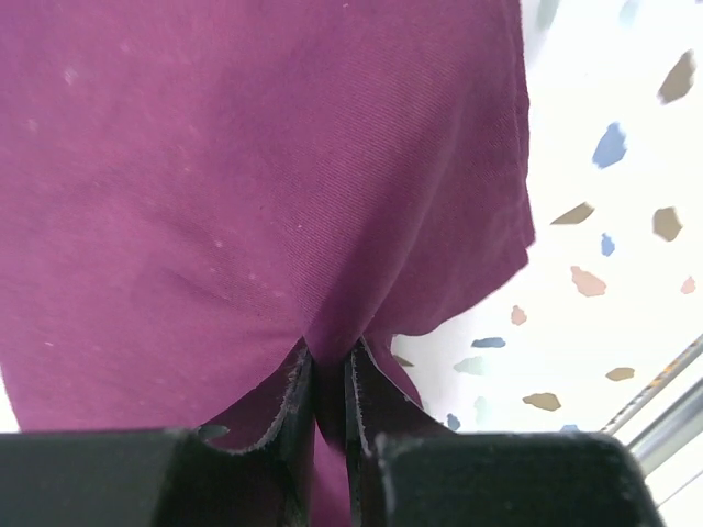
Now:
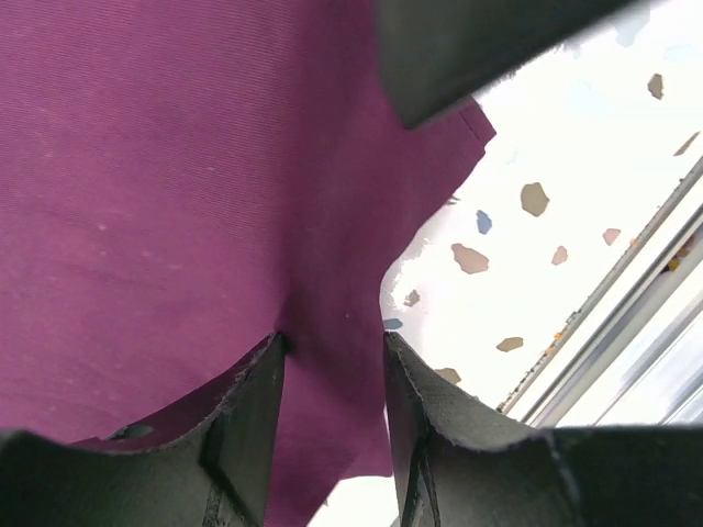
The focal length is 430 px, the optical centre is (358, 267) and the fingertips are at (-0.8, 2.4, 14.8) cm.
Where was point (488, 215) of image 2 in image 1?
[611, 239]
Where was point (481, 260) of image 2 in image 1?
[598, 285]
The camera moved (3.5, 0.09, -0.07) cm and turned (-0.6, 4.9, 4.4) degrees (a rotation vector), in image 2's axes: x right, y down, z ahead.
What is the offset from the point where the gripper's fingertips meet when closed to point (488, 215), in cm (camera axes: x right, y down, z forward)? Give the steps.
Match in image 1: (611, 239)
Lens distortion: small
With the camera's turn undone = (611, 239) rotated by (0.6, -4.9, -4.4) degrees = (561, 219)
Shift in x = 561 − 488 = 73 px
Pixels from centre = 561 − 358 = 203 px
Depth = (focal length × move right − pixels from centre × move ahead) / shift = (430 × 3.5 − 203 × (-0.07)) / 73 = (1505 − (-14.21)) / 73 = 1519.21 / 73 = 20.8 cm
Right of the camera = (x − centre x) × depth / focal length = (488 − 358) × 20.8 / 430 = 6.3 cm
Down from the camera = (y − centre y) × depth / focal length = (215 − 267) × 20.8 / 430 = -2.5 cm
From the fingertips = (right, down, depth) − fingertips = (6.3, -2.5, 20.8) − (-0.8, 2.4, 14.8) = (7.1, -4.9, 6.0) cm
Between the fingers? no
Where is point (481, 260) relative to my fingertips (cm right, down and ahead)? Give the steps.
Match in image 1: (598, 285)
Lens distortion: small
With the camera's turn undone = (598, 285) rotated by (0.6, -4.9, -4.4) degrees = (552, 264)
Shift in x = 552 − 481 = 71 px
Pixels from centre = 552 − 358 = 194 px
Depth = (focal length × move right − pixels from centre × move ahead) / shift = (430 × 3.5 − 194 × (-0.07)) / 71 = (1505 − (-13.58)) / 71 = 1518.58 / 71 = 21.4 cm
Right of the camera = (x − centre x) × depth / focal length = (481 − 358) × 21.4 / 430 = 6.1 cm
Down from the camera = (y − centre y) × depth / focal length = (260 − 267) × 21.4 / 430 = -0.3 cm
From the fingertips = (right, down, depth) − fingertips = (6.1, -0.3, 21.4) − (-0.8, 2.4, 14.8) = (6.9, -2.7, 6.6) cm
Between the fingers? no
